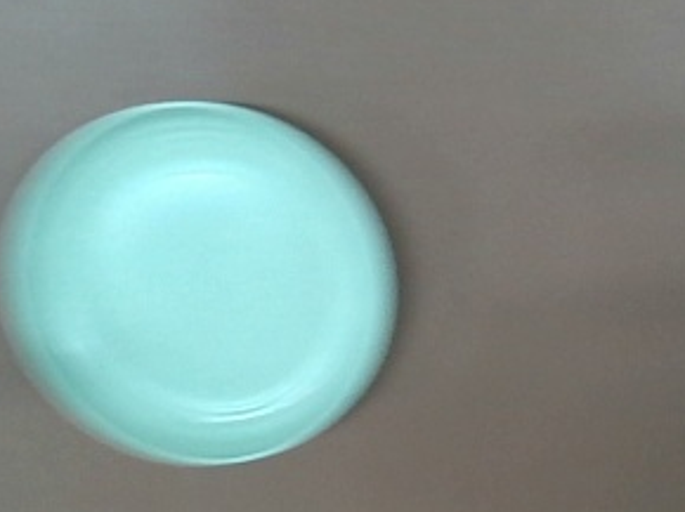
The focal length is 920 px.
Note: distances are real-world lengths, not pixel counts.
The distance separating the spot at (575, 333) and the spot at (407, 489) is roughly 13.9 centimetres.
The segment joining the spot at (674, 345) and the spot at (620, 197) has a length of 9.5 centimetres.
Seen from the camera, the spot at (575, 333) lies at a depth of 51.7 centimetres.
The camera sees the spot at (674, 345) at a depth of 51.4 centimetres.
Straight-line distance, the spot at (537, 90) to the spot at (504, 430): 19.8 centimetres.
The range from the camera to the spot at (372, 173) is 50.8 centimetres.
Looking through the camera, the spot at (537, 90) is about 49.0 centimetres away.
